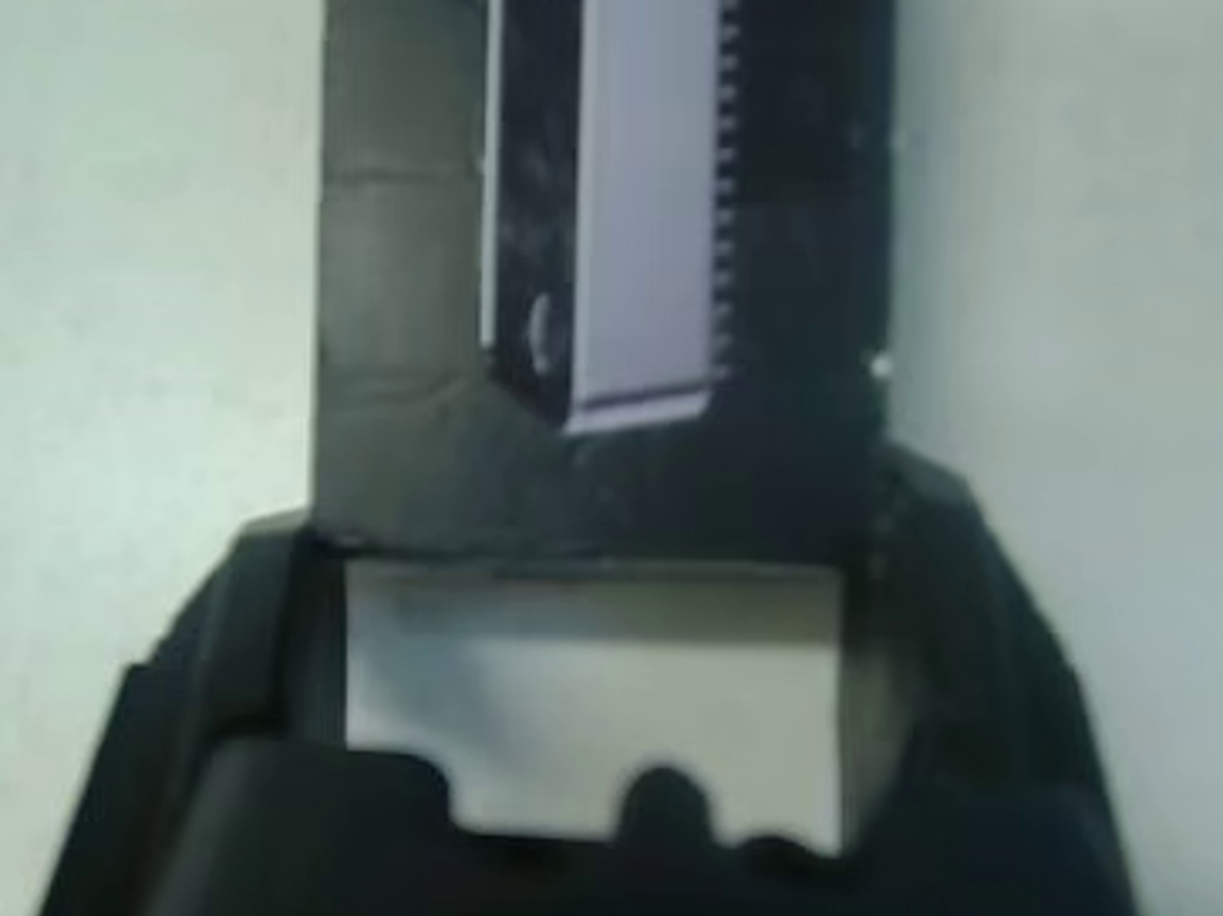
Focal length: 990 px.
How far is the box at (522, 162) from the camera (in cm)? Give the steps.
Physical size: about 5.4 cm
Opposite edges: (323, 159), (886, 168)
Size in the image = sqrt((886 - 323)^2 + (168 - 159)^2) = 563 px
Depth = focal length * physical size / size in the image = 990 * 5.4 / 563 = 9.5 cm
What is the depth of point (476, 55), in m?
0.10
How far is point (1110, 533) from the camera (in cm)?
10.6
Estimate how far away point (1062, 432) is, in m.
0.11
